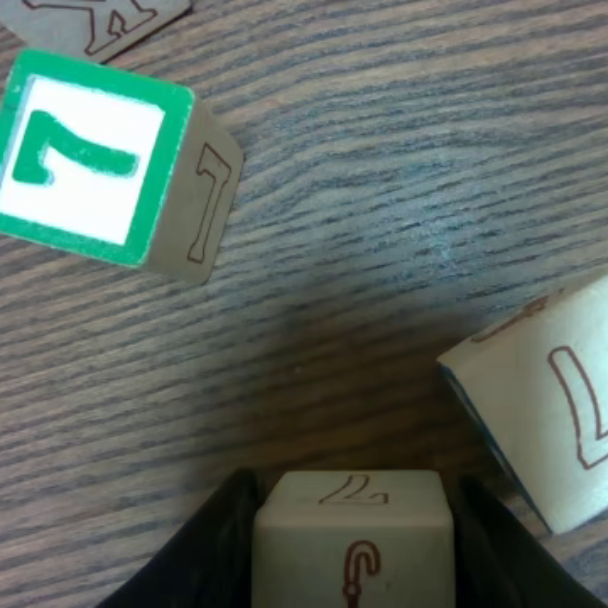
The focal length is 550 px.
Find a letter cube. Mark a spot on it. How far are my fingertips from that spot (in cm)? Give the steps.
Where the fingertips would meet: at (368, 502), depth ≈ 9.5 cm
Letter cube: at (110, 176), depth ≈ 8.3 cm
Forward = object depth - fingertip depth = 8.3 - 9.5 = -1.2 cm
Right of the fingertips ≈ -3.9 cm
Down from the fingertips ≈ -5.4 cm
Distance = sqrt(forward^2 + right^2 + down^2) = sqrt((-1.2)^2 + (-3.9)^2 + (-5.4)^2) = 6.8 cm
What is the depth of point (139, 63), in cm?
11.5
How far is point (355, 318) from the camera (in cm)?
11.1
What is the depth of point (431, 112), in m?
0.112
